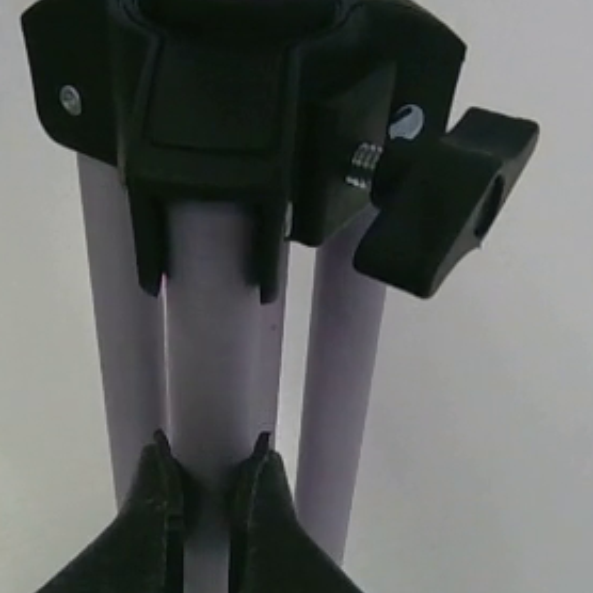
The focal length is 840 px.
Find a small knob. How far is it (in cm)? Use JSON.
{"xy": [442, 186], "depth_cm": 10.8}
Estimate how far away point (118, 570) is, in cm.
9.1
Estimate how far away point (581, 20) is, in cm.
49.0
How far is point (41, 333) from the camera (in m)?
0.415
